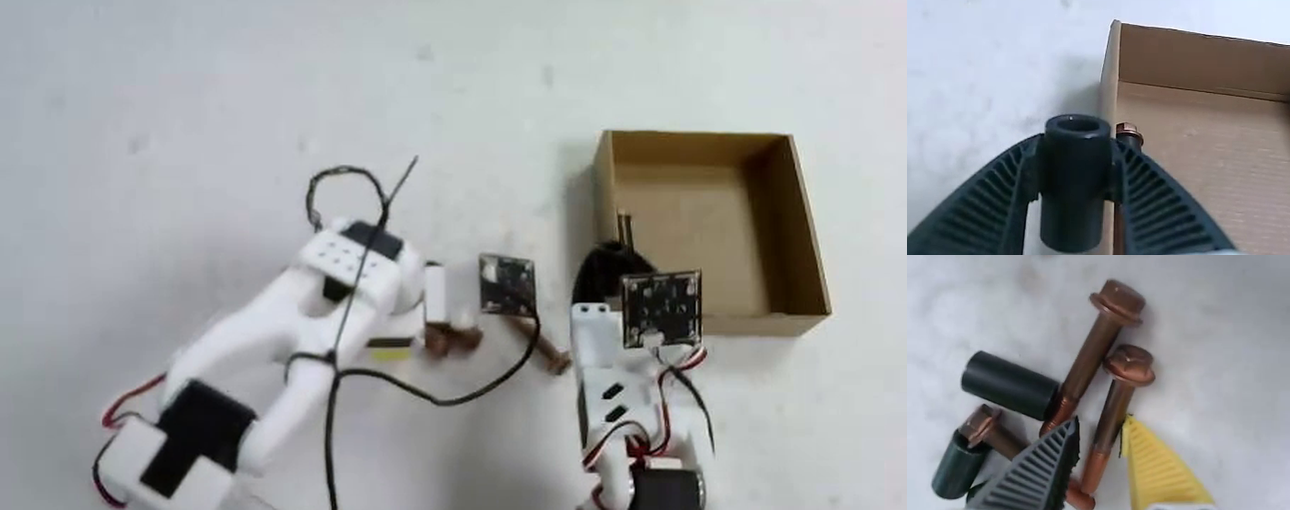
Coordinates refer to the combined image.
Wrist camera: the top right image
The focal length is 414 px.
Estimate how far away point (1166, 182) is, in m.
0.11
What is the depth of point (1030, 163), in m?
0.12
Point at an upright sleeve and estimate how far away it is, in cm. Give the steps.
Position in the image: (1074, 183)
Edge pixels: (1038, 183), (1110, 183)
Apparent size = 1110 − 1038 = 72 px
Real size ≈ 2.1 cm
Distance from the camera = focal length × real size / apparent size = 414 × 2.1 / 72 = 12.1 cm
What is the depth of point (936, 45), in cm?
28.4
